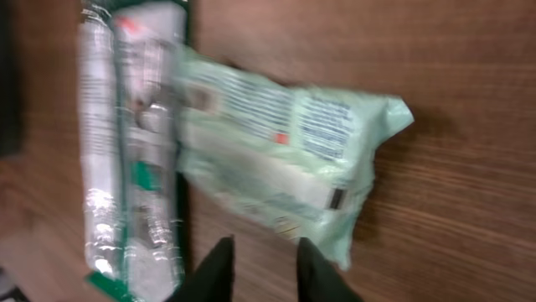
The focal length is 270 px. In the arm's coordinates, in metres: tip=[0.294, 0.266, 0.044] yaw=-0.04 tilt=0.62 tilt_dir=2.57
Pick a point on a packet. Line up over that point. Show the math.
Packet: pixel (281, 143)
Where the gripper would land: (304, 219)
Error right in the image ≈ -0.012 m
Error up in the image ≈ 0.034 m
Image right, in the arm's axes = (cos(yaw), sin(yaw)) = (cos(-0.04), sin(-0.04)) = (0.999, -0.040)
Image up, in the arm's axes = (-sin(yaw), cos(yaw)) = (0.040, 0.999)
Move = error right × image right + error up × image up = -0.012 × (0.999, -0.040) + 0.034 × (0.040, 0.999) = (-0.011, 0.034) m
Target = tip + move = (0.294, 0.266) + (-0.011, 0.034) = (0.283, 0.300) m
Distance to move = √((-0.011)² + 0.034²) = 0.036 m
Already lined up (within 0.02 m)? 0.036 ≥ 0.02, so no
